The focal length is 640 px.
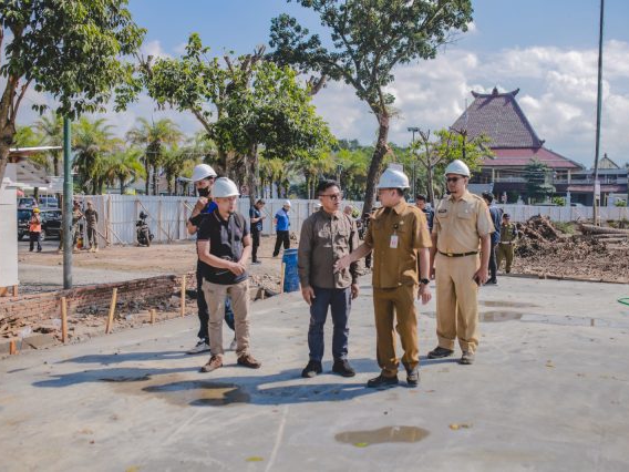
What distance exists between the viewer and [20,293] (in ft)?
38.5

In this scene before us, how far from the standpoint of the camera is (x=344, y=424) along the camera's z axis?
15.6ft

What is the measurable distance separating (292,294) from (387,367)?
6.49 metres

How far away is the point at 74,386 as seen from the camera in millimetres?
5926

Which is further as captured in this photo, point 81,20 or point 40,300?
point 40,300

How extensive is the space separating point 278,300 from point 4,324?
446 centimetres

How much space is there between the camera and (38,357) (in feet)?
23.7

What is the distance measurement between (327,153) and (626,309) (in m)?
9.86

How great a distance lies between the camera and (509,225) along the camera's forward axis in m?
15.7

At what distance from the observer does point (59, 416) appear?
5079mm

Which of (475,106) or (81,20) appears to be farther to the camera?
(475,106)

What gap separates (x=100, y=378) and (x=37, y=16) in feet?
15.6

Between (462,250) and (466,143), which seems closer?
(462,250)

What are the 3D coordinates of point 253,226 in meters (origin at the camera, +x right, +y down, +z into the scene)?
(-1.71, -0.26, 17.81)

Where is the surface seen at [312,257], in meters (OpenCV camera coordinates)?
(-0.02, 0.21, 6.10)

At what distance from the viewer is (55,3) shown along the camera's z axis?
25.6 ft

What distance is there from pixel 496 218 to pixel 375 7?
1112 cm

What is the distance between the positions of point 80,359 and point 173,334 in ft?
5.27

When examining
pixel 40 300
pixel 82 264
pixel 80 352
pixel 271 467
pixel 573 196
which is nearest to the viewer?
pixel 271 467

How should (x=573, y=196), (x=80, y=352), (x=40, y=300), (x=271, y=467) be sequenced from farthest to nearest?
(x=573, y=196) > (x=40, y=300) > (x=80, y=352) > (x=271, y=467)

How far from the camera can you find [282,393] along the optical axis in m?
5.58

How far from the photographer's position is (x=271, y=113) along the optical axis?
620 inches

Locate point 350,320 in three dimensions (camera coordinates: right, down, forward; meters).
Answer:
(0.52, 1.22, 9.16)
